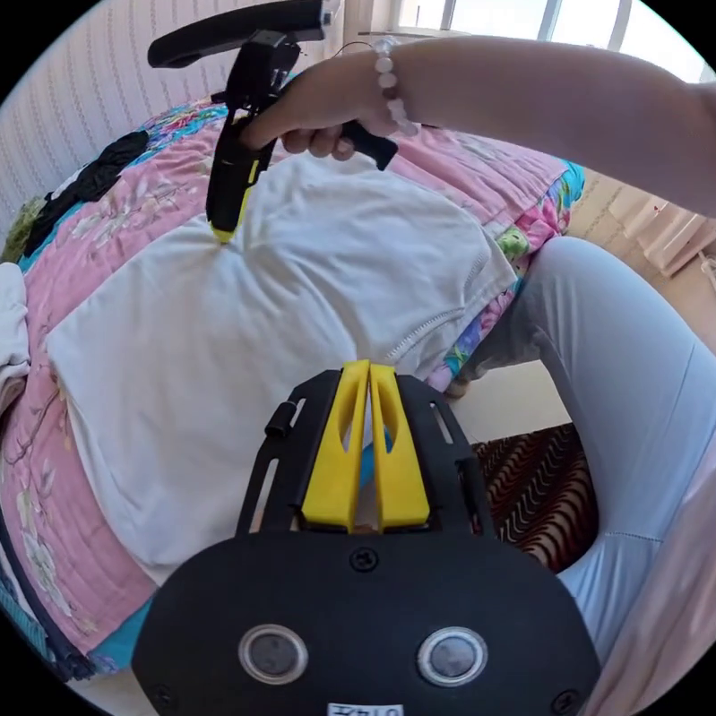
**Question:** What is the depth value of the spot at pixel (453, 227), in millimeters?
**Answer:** 273

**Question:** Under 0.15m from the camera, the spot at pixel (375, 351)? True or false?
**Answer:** False.

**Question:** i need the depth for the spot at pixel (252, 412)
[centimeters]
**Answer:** 18.0

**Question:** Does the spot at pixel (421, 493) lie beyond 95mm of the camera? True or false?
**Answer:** False.

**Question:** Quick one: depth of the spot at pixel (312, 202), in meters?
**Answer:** 0.276

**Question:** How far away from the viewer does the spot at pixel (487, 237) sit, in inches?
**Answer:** 11.1

